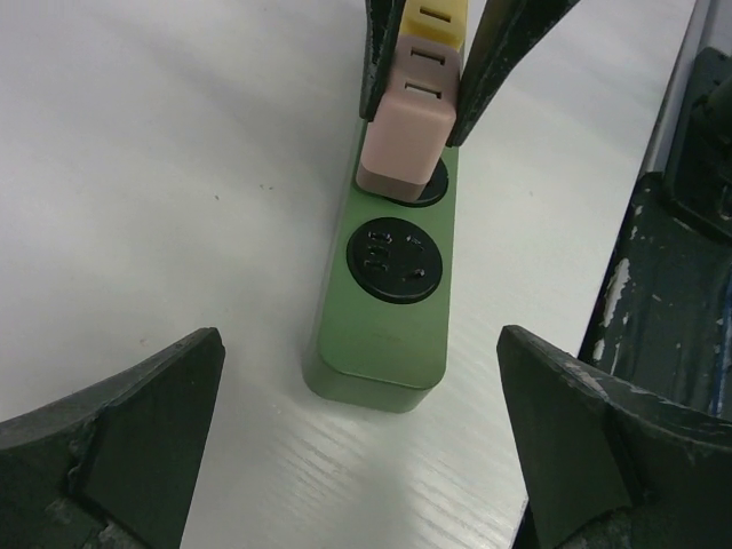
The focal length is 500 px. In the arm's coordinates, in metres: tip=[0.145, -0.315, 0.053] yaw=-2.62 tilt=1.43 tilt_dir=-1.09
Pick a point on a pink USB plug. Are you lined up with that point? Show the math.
Pink USB plug: pixel (404, 126)
Going straight down, the gripper lands at: (348, 359)
Offset right in the picture ≈ 0.009 m
Offset up in the picture ≈ 0.066 m
Picture right, in the arm's axes = (cos(yaw), sin(yaw)) = (cos(-2.62), sin(-2.62)) = (-0.867, -0.498)
Picture up, in the arm's axes = (-sin(yaw), cos(yaw)) = (0.498, -0.867)
Move = offset right * picture right + offset up * picture up = 0.009 * (-0.867, -0.498) + 0.066 * (0.498, -0.867) = (0.025, -0.062) m
Target = tip + move = (0.145, -0.315) + (0.025, -0.062) = (0.170, -0.377) m
Length of the move = sqrt(0.025^2 + (-0.062)^2) = 0.067 m
Lined up (within 0.02 m)? 0.067 >= 0.02, so no
